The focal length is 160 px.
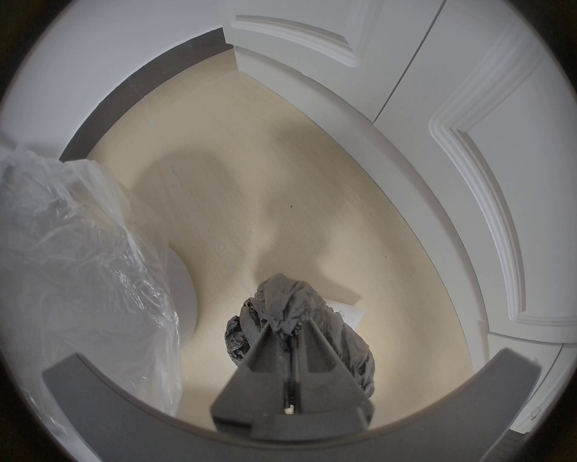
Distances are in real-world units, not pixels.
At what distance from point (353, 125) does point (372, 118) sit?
0.150 feet

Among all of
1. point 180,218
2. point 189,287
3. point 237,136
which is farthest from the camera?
point 237,136

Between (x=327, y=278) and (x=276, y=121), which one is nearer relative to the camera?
(x=327, y=278)

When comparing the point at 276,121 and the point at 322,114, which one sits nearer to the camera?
the point at 322,114

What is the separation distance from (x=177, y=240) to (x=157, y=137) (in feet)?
0.818

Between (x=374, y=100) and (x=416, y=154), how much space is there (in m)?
0.076

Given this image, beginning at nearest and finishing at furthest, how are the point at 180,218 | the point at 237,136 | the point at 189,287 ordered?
1. the point at 189,287
2. the point at 180,218
3. the point at 237,136

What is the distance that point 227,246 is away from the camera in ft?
0.700

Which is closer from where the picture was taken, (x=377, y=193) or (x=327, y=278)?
(x=327, y=278)

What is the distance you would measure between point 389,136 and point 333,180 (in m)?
0.106

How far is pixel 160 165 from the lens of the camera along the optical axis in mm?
232

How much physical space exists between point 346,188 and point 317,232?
3.46 inches

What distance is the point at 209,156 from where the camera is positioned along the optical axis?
23.8cm

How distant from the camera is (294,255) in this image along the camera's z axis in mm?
215

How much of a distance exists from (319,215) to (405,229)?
0.155 m

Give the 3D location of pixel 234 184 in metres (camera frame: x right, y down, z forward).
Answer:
(-0.085, -0.073, 0.230)

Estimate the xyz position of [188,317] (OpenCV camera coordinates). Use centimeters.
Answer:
(-14.0, 12.0, 17.8)

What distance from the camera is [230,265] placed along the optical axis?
0.209 m

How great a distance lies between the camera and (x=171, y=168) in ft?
0.761

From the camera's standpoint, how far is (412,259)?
21.9cm

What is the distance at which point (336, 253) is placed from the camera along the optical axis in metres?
0.217

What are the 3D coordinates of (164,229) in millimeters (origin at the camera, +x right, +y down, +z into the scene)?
(-202, -3, 212)

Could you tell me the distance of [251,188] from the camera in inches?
9.05
